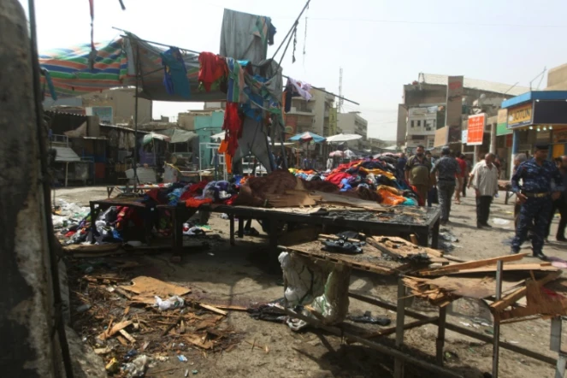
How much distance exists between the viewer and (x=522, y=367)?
139 inches

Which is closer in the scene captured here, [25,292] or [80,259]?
[25,292]

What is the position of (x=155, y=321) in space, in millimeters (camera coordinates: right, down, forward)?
(-1420, 1463, 4234)

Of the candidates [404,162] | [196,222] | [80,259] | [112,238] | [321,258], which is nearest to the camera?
[321,258]

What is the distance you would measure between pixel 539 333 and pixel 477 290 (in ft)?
8.80

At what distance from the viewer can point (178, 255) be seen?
6.44m

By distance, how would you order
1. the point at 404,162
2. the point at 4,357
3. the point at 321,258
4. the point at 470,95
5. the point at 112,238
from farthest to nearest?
the point at 470,95 > the point at 404,162 > the point at 112,238 > the point at 321,258 > the point at 4,357

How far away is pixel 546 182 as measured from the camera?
6.66 meters

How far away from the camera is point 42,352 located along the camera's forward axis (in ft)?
7.04

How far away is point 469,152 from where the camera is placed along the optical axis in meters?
28.2

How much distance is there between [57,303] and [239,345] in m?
2.05

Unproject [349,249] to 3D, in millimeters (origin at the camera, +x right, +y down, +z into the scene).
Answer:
(593, 543, 3443)

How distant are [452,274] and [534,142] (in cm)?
1784

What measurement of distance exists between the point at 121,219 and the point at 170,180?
8080 millimetres

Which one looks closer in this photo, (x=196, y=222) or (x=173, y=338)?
(x=173, y=338)

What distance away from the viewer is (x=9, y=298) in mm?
2080

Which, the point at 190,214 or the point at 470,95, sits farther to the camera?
the point at 470,95

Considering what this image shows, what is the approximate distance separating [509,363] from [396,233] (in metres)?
2.13

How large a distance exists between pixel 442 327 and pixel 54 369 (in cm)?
294

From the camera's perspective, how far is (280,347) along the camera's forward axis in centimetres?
382

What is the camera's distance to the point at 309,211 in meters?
5.76

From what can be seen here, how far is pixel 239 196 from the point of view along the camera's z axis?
6.42m

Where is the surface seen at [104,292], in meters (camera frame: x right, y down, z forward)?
(-2.31, 1.33, 4.94)
